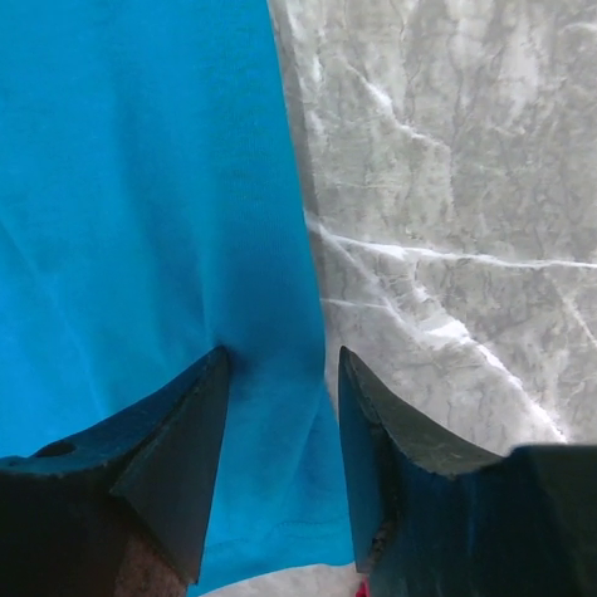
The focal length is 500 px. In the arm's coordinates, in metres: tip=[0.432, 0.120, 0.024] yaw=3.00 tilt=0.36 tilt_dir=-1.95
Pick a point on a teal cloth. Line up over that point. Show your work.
Teal cloth: pixel (94, 214)
Where the gripper would land: (280, 355)
Error right in the picture ≈ -0.048 m
Error up in the picture ≈ 0.046 m
Picture right, in the arm's axes = (cos(yaw), sin(yaw)) = (cos(3.00), sin(3.00)) = (-0.990, 0.141)
Picture up, in the arm's axes = (-sin(yaw), cos(yaw)) = (-0.141, -0.990)
Move = error right · picture right + error up · picture up = -0.048 · (-0.990, 0.141) + 0.046 · (-0.141, -0.990) = (0.041, -0.052) m
Target = tip + move = (0.432, 0.120) + (0.041, -0.052) = (0.473, 0.068) m
Distance to move = √(0.041² + (-0.052)²) = 0.066 m
Already lined up (within 0.02 m)? 0.066 ≥ 0.02, so no
